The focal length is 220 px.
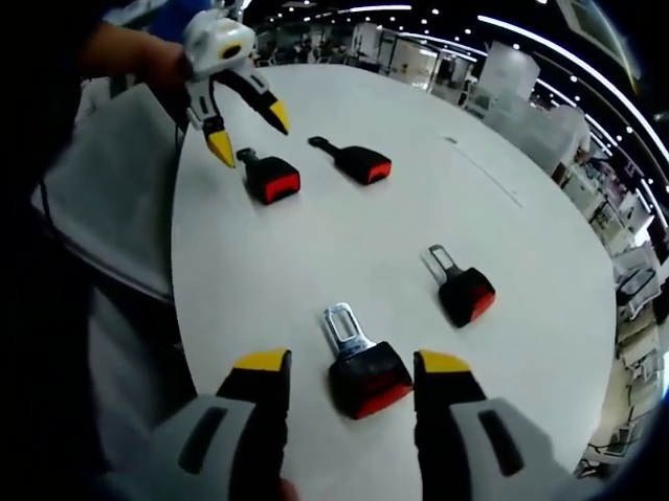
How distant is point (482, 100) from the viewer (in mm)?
1919

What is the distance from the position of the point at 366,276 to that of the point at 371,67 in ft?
19.158

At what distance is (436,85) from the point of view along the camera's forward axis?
141.55 inches

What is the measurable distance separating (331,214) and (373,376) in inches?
6.87

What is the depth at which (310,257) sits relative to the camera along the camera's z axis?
0.690 feet

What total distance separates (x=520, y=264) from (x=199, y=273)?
406 mm

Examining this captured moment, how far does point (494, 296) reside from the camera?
173mm

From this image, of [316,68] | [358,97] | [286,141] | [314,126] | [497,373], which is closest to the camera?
[497,373]

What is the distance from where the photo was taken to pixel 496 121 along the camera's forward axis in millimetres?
745

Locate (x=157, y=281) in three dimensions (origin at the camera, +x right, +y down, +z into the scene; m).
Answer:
(-0.184, 0.031, 0.174)

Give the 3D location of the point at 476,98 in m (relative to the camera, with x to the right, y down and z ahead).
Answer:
(1.903, -2.084, 1.996)

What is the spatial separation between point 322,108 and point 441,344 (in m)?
0.568

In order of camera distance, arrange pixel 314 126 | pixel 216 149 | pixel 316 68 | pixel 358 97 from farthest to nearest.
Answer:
pixel 316 68
pixel 358 97
pixel 314 126
pixel 216 149

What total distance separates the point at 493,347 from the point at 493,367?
0.071ft

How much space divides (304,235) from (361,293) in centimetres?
8.3

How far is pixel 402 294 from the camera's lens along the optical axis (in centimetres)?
19.6

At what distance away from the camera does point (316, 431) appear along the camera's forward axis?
4.74 inches

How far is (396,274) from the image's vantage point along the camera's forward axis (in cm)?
20.8

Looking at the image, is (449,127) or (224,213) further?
(449,127)

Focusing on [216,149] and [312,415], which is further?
[216,149]

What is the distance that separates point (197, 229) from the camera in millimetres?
217

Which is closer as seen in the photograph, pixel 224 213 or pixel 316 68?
pixel 224 213

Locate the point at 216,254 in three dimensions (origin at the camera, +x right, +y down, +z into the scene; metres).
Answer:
(-0.119, 0.004, 0.201)
